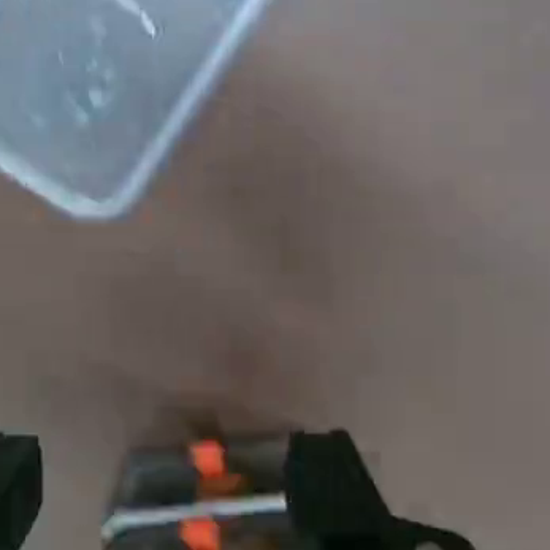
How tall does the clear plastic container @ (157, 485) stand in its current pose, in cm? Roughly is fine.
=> Around 6 cm
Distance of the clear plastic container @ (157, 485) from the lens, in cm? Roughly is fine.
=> Around 36 cm
